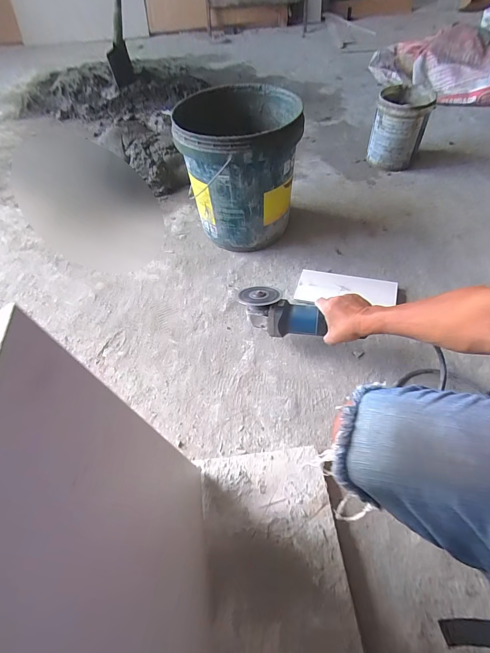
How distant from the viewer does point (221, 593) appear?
0.507 meters

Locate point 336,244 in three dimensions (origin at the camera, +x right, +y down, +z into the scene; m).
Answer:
(0.257, -0.229, 0.939)

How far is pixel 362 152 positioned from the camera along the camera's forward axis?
1.188m

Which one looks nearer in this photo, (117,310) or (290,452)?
(290,452)

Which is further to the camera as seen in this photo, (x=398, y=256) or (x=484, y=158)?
(x=484, y=158)

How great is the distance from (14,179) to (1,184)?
5.0cm

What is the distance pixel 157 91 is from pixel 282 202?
102.7cm

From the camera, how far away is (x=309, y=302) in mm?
838

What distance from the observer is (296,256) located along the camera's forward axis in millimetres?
921

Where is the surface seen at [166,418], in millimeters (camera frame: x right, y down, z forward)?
(-162, 190, 693)

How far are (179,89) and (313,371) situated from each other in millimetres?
1418

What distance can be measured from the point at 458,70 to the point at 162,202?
1.309 meters

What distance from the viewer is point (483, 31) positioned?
144.8 centimetres

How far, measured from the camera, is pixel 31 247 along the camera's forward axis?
101.2cm

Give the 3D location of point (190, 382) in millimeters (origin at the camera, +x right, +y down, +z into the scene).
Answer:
(-120, 122, 737)

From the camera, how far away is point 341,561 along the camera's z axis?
0.515m

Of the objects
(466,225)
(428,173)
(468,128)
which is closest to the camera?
(466,225)

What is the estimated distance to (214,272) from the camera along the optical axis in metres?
0.911

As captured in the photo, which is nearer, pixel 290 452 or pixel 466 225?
pixel 290 452

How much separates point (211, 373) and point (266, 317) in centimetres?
17.9

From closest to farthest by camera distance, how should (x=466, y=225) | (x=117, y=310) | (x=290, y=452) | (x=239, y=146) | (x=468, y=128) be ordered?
(x=290, y=452)
(x=239, y=146)
(x=117, y=310)
(x=466, y=225)
(x=468, y=128)

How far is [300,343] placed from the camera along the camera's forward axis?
0.777 m

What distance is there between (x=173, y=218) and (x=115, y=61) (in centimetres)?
86.2
